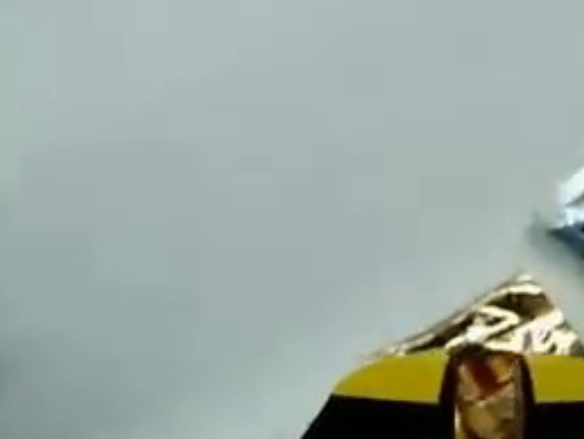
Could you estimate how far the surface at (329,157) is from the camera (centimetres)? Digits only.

21.2

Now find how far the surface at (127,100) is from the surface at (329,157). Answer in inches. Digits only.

6.1

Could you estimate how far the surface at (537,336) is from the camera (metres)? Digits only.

0.136

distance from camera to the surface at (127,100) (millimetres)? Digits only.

291

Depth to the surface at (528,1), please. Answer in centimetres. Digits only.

25.8

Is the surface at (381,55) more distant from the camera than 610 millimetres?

no

